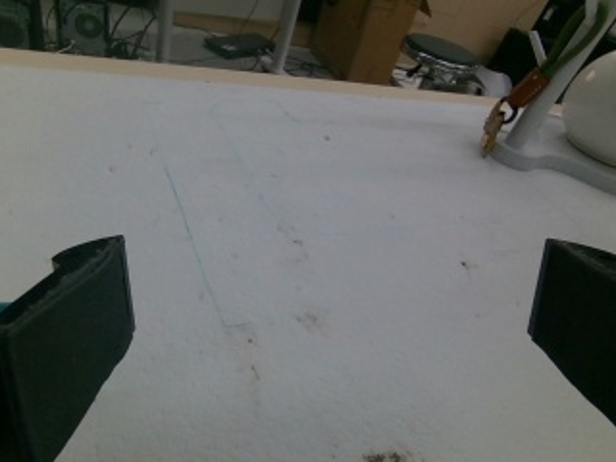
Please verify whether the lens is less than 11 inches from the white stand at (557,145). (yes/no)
No.
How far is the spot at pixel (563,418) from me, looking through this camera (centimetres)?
The spot at pixel (563,418) sits about 21.1 centimetres away.
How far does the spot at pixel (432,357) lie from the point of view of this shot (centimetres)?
I'd estimate 21.5 centimetres.
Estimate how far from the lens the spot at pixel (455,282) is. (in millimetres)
Maybe 266 millimetres.
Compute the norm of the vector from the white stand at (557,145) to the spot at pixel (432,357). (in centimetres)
~38.2 centimetres
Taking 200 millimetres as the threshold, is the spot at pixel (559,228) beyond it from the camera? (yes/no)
Yes.
